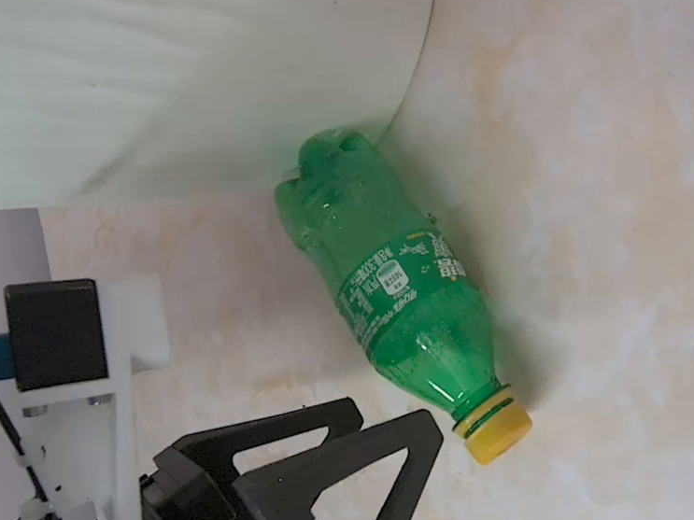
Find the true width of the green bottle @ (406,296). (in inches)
2.2 inches.
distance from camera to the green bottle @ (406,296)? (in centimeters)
27.6 centimeters.
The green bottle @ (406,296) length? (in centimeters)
16.5 centimeters.
